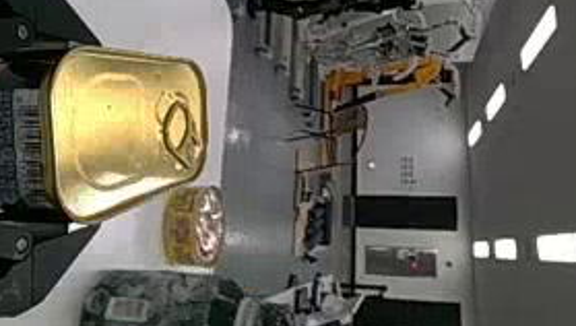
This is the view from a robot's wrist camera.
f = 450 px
What distance separates the surface at (x=271, y=172) from the camera? Report lengths in meters. 3.86
Could you estimate how far the surface at (x=252, y=219) is from the camera? Report lengths in meters. 3.40
Am I right that the surface at (x=207, y=281) is closer to the camera than the surface at (x=257, y=110), or not? Yes
Between the surface at (x=252, y=219) and the surface at (x=257, y=110), how far is it? Report lengths in meters. 0.84
distance camera the surface at (x=409, y=306)
Report lengths in meters. 8.15
Quick one: depth of the surface at (x=283, y=25)? Report lengths in meters. 3.93
Length of the straight line joining the surface at (x=409, y=306) and the surface at (x=207, y=281)? Report lengths in meters. 8.53
